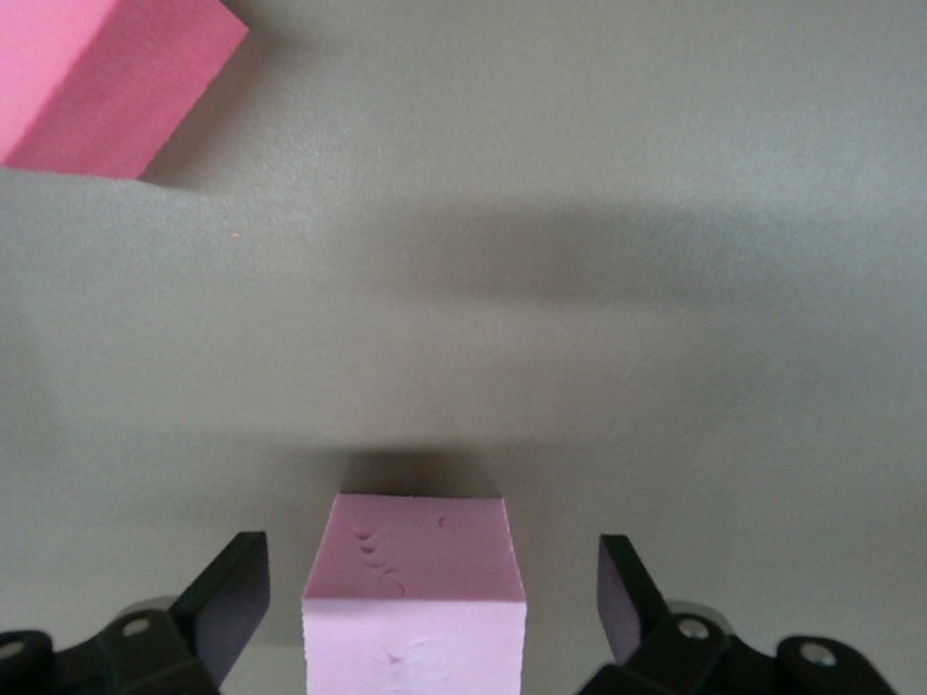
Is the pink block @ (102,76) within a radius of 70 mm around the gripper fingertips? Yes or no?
no
